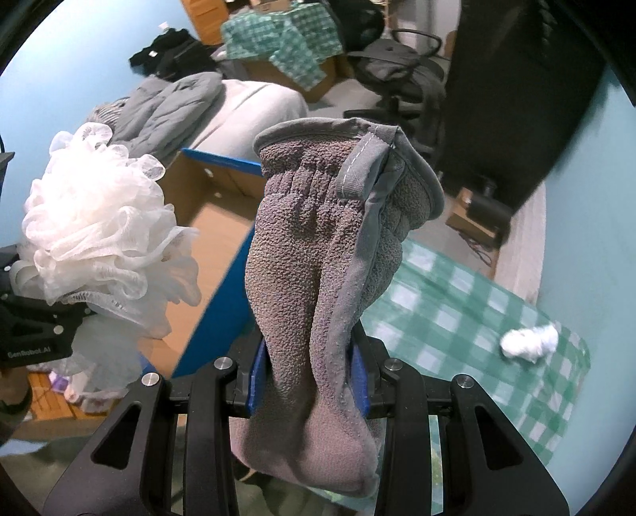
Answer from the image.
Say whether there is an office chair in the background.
Yes, there is.

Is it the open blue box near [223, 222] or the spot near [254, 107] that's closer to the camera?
the open blue box

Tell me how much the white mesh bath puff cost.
Can't tell from the photo.

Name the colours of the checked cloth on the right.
Green and white.

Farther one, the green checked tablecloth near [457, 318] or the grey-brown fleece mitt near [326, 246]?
the green checked tablecloth

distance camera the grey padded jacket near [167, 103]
31.9in

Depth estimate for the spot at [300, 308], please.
3.6in

